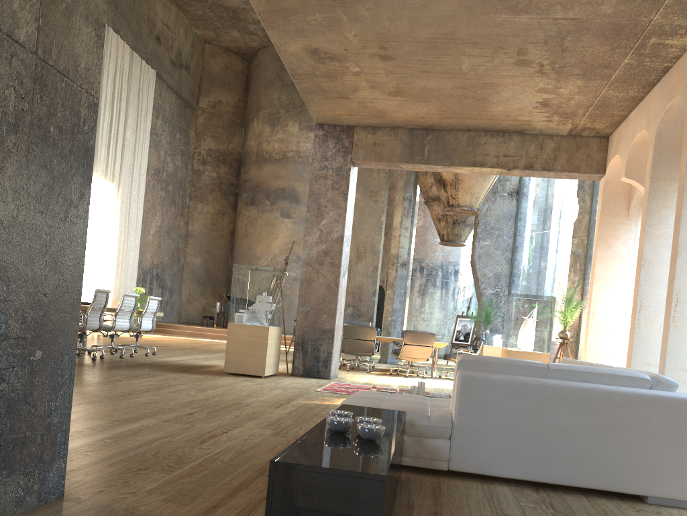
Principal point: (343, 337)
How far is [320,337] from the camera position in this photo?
8.97 meters

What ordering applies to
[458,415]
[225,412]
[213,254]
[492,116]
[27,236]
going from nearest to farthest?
[27,236] < [458,415] < [225,412] < [492,116] < [213,254]

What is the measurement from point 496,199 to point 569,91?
26.1 ft

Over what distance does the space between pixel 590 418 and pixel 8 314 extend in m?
2.88

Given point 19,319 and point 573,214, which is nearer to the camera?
point 19,319

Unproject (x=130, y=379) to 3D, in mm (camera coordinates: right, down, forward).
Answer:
(-2394, 465, 6627)

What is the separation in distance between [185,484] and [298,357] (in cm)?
626

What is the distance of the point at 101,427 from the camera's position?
388 cm

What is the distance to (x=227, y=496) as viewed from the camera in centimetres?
266

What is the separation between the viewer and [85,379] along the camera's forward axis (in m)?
6.20

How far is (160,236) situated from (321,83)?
50.3 feet

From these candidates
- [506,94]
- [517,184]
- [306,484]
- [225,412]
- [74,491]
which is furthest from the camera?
[517,184]

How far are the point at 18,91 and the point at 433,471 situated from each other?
2792mm

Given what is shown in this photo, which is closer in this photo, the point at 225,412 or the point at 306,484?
the point at 306,484

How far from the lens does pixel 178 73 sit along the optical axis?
21553 millimetres

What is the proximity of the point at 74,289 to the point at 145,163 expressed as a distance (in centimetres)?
1893

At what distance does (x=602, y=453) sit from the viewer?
3.29 m

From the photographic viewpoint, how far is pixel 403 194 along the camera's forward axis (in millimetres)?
14807

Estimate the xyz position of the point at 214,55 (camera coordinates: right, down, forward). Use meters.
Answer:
(-5.19, -11.32, 23.67)

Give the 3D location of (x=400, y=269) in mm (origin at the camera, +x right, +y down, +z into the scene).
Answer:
(1450, -1718, 14901)

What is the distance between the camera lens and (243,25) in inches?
859

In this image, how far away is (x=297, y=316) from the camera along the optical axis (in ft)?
29.6
